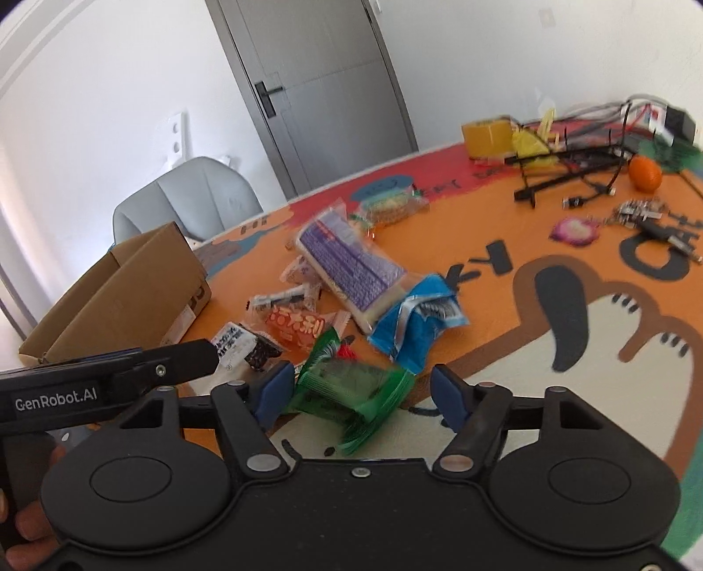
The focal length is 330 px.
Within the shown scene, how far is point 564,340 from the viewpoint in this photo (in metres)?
0.16

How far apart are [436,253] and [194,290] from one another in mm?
240

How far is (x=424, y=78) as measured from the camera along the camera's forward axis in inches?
52.32

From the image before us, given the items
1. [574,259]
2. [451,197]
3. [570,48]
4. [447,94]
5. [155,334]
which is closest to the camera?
[574,259]

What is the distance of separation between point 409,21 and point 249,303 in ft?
5.03

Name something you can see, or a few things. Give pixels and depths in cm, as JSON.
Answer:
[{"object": "green packet", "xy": [352, 391], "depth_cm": 12.8}]

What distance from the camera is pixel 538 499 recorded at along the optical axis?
0.04 meters

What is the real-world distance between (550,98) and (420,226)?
71.1 centimetres

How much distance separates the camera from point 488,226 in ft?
0.93

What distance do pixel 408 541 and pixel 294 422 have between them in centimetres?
15.4

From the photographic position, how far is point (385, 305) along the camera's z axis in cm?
20.7

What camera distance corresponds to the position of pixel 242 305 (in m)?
0.31

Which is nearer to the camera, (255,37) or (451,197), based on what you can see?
(451,197)

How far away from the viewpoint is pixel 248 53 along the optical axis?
1411 millimetres

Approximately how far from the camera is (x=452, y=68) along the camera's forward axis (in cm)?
105.0

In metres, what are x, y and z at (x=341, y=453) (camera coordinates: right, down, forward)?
(-0.010, 0.084, 0.154)

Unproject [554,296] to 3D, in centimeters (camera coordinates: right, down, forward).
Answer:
(12.7, 0.4, 18.9)

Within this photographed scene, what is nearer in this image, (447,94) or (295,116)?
(447,94)
